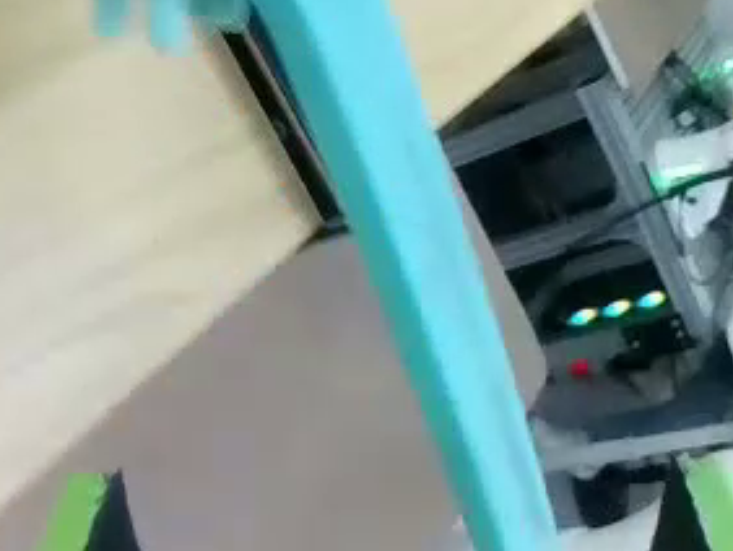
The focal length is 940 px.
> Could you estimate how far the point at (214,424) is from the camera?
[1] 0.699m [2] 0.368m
1
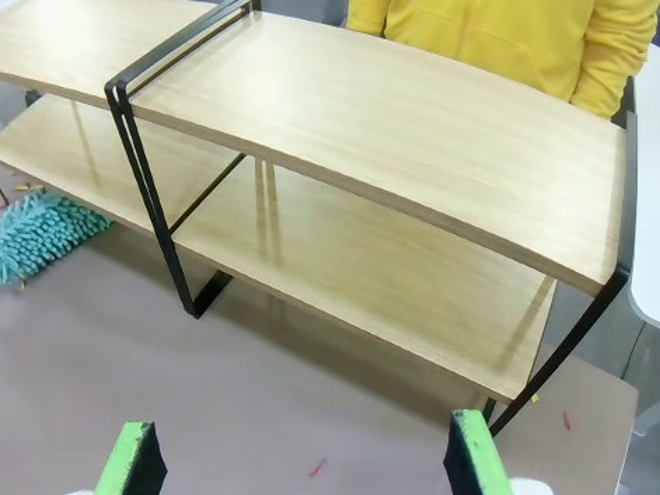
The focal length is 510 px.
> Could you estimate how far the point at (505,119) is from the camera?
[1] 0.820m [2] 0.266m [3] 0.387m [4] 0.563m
3
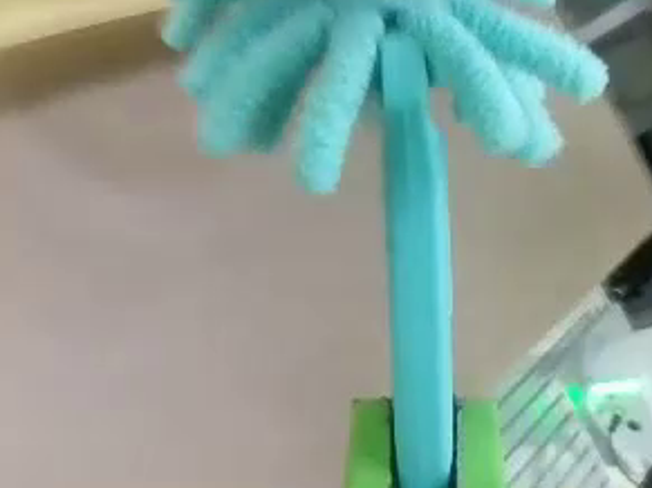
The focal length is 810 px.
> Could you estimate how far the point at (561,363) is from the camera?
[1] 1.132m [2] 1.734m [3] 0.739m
1
